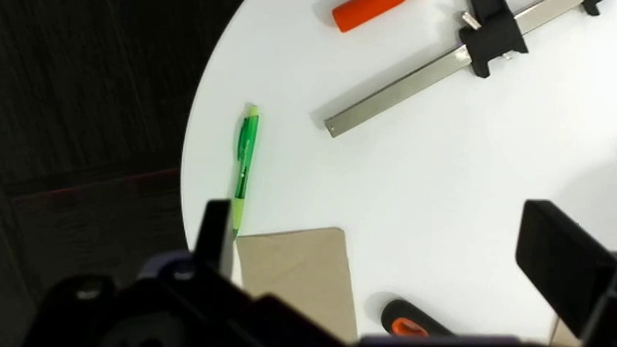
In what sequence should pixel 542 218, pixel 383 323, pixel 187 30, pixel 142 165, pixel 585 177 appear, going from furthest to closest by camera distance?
pixel 142 165, pixel 187 30, pixel 383 323, pixel 585 177, pixel 542 218

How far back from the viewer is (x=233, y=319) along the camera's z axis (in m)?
0.092

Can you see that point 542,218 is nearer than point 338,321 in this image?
Yes

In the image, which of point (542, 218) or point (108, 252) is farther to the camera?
point (108, 252)

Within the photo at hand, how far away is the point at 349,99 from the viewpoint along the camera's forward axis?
0.475 m

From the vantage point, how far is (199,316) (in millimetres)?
99

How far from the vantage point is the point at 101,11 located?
3.586 ft

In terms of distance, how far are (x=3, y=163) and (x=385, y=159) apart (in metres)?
1.055

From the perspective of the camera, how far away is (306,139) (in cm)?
48.8

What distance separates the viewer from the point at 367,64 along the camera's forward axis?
0.465 meters

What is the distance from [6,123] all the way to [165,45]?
0.418 metres

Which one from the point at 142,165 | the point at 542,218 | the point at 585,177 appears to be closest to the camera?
the point at 542,218

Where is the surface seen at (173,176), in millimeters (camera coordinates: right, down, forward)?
(-311, 7, 1206)

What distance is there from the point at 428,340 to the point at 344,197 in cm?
40.7

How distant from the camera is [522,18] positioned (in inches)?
17.51

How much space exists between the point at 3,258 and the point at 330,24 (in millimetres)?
1185

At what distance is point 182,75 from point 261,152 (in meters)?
0.708

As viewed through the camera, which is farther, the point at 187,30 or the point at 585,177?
the point at 187,30

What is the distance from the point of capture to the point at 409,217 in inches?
20.12

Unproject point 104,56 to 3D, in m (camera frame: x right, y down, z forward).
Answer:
(-0.442, -0.253, 1.122)

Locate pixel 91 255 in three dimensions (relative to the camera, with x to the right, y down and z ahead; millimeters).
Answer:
(-530, 201, 1273)

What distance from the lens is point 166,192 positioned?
1.218 meters

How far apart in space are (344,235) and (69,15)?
888 millimetres
